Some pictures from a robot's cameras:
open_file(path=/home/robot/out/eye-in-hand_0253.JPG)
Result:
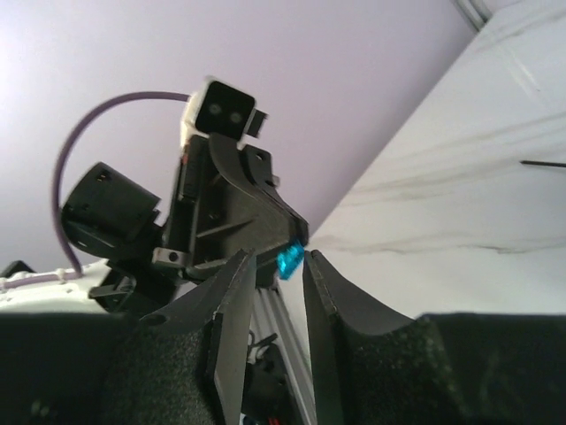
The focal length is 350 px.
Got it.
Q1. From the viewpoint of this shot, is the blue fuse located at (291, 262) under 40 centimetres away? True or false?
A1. true

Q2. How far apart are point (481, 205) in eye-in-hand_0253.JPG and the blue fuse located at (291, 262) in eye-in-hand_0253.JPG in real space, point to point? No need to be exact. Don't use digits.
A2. thirty-six centimetres

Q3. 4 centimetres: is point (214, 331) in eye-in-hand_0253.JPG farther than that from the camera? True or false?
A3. true

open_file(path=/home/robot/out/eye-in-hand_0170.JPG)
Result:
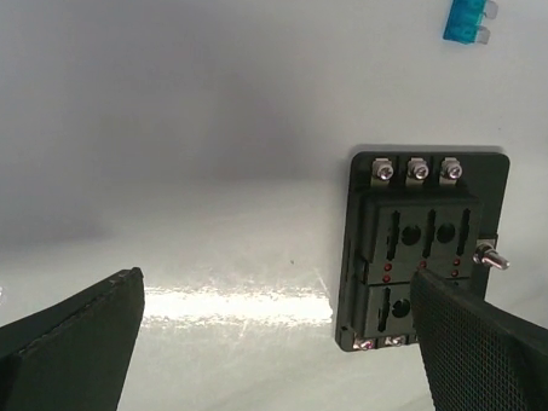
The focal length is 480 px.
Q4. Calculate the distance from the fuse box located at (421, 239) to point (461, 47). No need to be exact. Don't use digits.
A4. eight centimetres

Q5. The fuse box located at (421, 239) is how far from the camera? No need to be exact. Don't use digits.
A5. eighteen centimetres

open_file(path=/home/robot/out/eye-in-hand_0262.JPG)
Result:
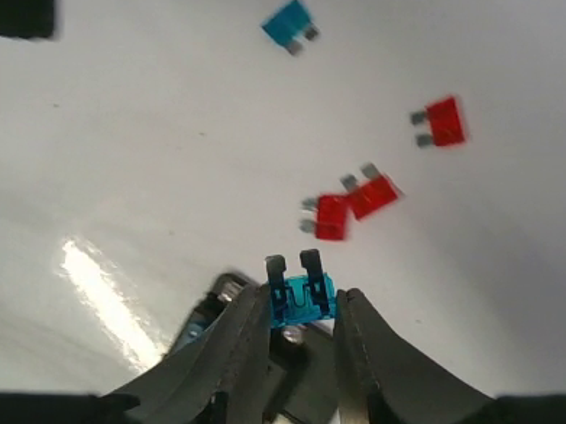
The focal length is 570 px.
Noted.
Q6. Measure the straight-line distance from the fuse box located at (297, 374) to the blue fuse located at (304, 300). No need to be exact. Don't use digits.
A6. nine centimetres

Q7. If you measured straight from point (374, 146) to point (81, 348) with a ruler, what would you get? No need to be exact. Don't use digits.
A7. sixteen centimetres

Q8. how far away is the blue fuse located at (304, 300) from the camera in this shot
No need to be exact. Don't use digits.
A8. fifteen centimetres

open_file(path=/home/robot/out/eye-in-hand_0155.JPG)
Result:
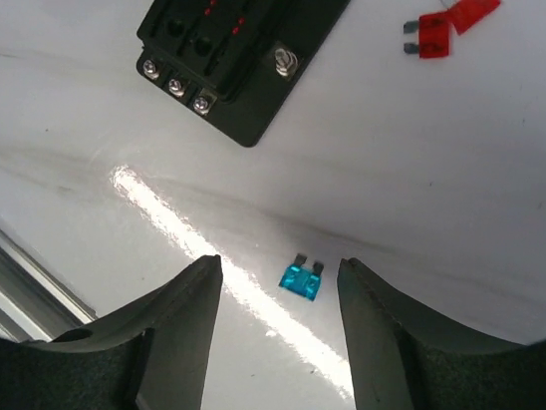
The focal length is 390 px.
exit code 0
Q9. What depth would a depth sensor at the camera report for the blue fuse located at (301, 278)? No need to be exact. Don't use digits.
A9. nineteen centimetres

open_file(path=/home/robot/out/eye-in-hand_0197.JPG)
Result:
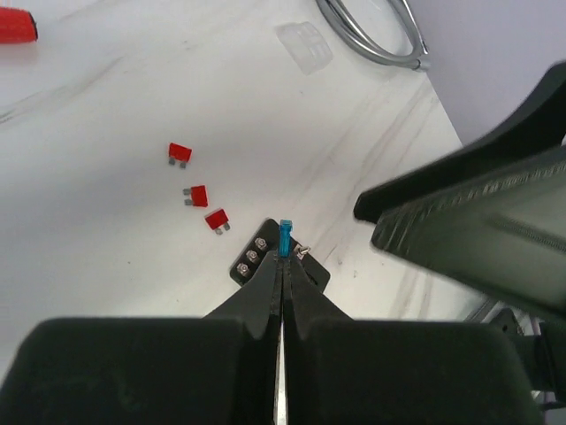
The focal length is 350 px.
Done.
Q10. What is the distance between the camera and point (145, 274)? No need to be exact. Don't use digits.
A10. twenty-five centimetres

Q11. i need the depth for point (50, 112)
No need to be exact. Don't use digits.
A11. twenty-five centimetres

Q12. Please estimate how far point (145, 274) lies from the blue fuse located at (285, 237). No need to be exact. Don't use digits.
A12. sixteen centimetres

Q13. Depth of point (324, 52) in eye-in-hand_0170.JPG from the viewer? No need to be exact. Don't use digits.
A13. seventeen centimetres

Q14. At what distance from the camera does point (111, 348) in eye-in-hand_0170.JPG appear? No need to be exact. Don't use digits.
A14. thirteen centimetres

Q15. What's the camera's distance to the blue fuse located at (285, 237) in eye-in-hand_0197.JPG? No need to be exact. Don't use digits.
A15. fourteen centimetres

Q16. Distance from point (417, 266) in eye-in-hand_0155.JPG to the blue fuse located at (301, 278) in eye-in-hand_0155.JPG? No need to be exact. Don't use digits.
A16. six centimetres

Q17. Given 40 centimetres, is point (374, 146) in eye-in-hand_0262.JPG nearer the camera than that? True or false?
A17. true

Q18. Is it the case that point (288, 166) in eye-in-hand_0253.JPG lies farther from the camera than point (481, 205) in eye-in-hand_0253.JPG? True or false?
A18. true

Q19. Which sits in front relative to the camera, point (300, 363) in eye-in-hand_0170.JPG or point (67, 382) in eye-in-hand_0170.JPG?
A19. point (67, 382) in eye-in-hand_0170.JPG

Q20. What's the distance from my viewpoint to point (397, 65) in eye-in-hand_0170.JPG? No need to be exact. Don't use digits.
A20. eighteen centimetres

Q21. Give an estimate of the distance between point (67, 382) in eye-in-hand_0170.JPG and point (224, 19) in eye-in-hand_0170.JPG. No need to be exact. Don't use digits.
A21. twelve centimetres

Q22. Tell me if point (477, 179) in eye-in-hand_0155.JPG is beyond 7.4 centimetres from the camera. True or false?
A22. true

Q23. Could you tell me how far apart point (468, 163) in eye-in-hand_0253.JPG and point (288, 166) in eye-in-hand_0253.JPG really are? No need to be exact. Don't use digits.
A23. thirty-five centimetres

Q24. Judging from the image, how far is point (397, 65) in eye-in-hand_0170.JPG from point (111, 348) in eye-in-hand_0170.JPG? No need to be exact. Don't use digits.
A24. fourteen centimetres

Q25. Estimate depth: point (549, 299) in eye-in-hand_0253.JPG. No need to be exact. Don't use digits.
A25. thirty centimetres

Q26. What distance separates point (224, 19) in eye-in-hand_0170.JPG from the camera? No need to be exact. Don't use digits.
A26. sixteen centimetres

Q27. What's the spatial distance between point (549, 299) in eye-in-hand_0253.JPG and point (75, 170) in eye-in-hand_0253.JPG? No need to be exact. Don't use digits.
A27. seventy-three centimetres

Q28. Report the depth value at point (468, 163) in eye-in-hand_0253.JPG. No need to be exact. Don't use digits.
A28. forty-nine centimetres

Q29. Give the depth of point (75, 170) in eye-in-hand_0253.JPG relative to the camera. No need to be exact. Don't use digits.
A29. sixty-four centimetres

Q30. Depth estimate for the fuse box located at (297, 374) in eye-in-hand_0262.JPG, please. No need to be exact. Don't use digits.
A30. twenty-two centimetres

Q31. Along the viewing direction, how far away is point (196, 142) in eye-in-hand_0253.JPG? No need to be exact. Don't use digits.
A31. twenty-four centimetres

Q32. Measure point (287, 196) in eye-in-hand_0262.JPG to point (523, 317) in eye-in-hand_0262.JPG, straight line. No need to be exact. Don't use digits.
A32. eleven centimetres

